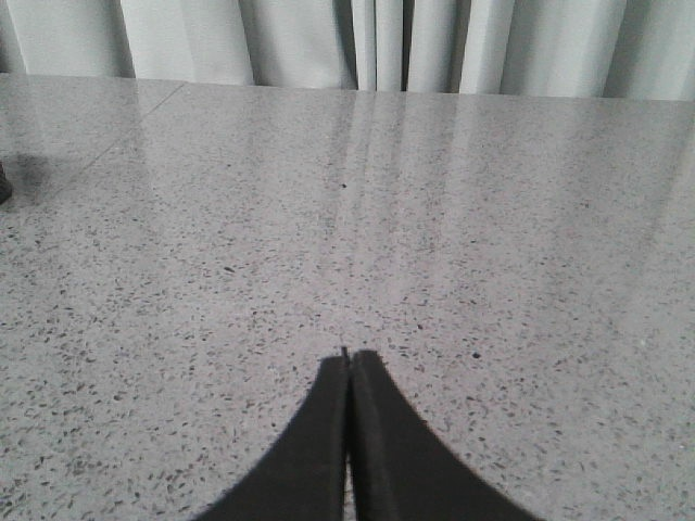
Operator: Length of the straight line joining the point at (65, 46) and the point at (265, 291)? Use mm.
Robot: 488 mm
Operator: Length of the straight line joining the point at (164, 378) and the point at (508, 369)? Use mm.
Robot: 134 mm
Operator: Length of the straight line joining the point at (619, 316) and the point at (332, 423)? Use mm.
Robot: 204 mm
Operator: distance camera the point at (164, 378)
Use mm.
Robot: 202 mm
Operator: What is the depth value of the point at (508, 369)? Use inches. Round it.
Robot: 8 in
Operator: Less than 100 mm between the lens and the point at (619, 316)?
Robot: no
